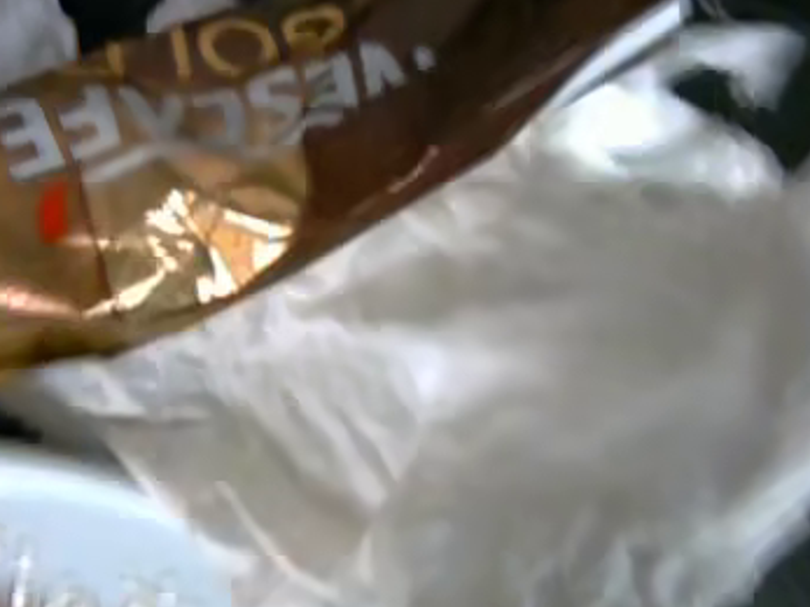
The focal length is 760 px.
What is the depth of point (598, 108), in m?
0.13
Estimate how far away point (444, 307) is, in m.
0.13
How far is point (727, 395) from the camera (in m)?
0.14
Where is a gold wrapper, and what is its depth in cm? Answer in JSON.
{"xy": [152, 183], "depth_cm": 12.1}
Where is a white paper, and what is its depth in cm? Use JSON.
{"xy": [643, 426], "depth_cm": 13.4}
